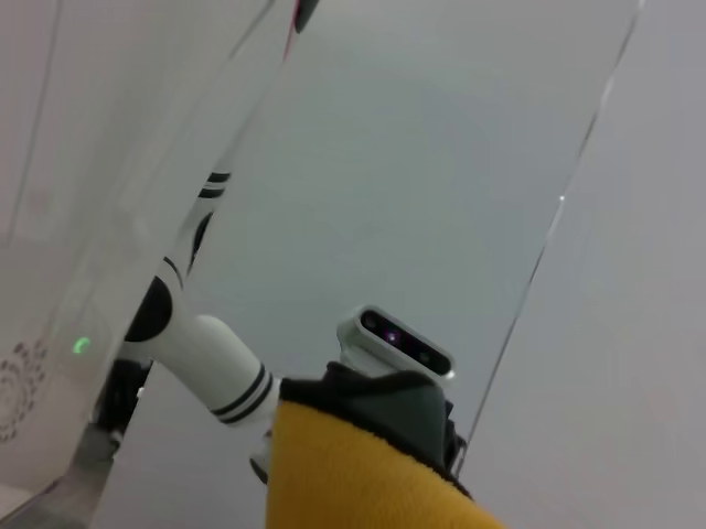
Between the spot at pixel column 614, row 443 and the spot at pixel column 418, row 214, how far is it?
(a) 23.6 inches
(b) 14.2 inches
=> b
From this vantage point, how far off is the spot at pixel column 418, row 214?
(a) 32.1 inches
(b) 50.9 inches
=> a
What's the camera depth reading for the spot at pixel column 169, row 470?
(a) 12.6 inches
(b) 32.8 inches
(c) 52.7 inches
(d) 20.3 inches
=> b
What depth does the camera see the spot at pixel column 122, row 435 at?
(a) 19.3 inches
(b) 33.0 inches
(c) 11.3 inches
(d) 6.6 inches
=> b
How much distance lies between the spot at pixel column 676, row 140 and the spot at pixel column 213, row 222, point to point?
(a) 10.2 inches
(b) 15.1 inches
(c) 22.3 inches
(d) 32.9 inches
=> c
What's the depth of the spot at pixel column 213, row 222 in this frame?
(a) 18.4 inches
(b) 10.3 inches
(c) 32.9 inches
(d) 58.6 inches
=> c
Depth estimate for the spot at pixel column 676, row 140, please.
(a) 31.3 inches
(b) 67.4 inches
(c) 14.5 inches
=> a
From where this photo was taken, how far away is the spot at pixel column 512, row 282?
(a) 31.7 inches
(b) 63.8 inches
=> a
